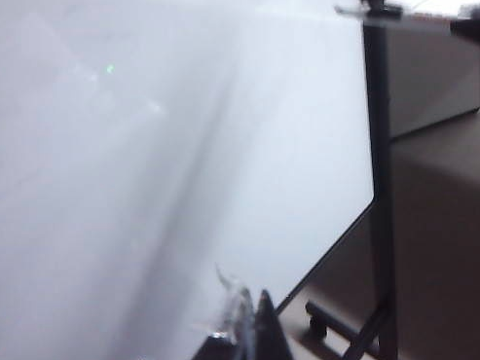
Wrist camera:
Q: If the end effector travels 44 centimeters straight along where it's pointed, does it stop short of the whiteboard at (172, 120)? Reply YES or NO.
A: NO
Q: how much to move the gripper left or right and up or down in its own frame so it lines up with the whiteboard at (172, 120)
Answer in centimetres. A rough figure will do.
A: Move the gripper 10 centimeters left and 10 centimeters down.
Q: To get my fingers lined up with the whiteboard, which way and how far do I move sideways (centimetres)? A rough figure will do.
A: Something like 10 centimeters left.
